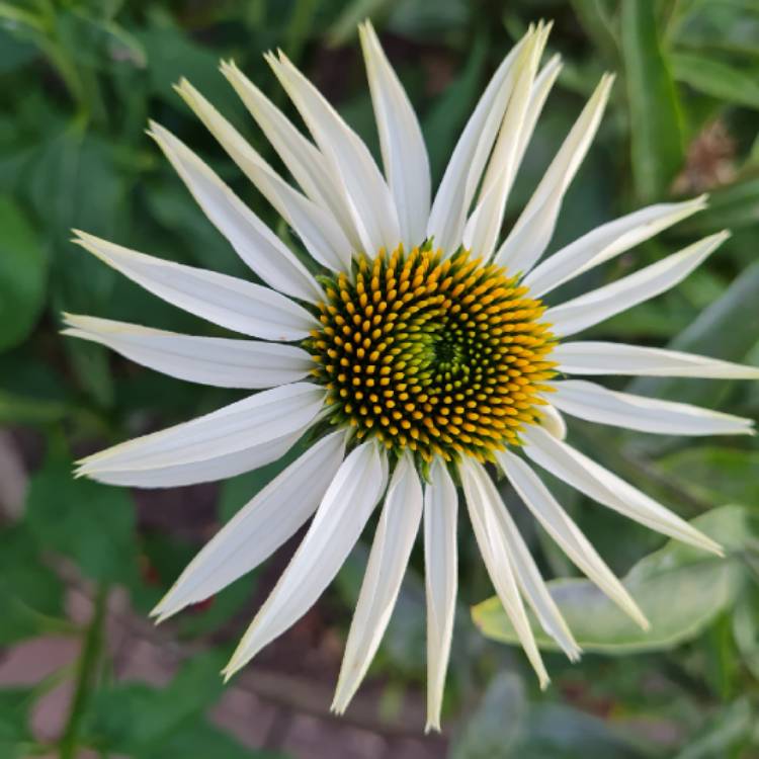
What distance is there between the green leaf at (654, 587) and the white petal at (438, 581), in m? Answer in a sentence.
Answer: That's roughly 0.038 metres.
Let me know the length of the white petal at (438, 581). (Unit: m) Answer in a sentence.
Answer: It measures roughly 0.034 metres.
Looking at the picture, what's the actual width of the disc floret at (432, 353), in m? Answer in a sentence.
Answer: I'd estimate 0.032 metres.
